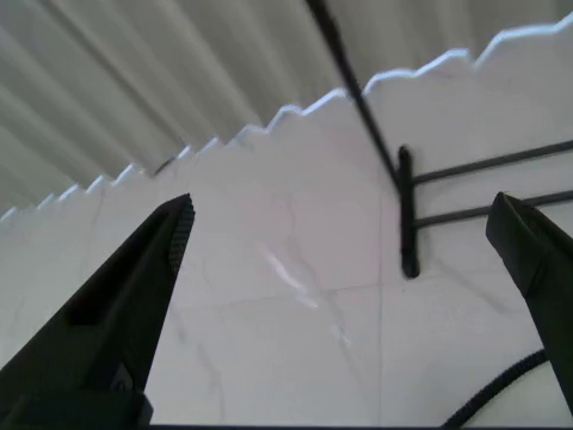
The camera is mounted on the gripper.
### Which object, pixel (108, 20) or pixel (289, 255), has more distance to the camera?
Pixel (108, 20).

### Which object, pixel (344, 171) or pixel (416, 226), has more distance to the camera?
Pixel (344, 171).

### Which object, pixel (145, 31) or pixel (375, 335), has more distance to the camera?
Pixel (145, 31).

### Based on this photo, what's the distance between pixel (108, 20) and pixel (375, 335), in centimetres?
About 125.0 centimeters.

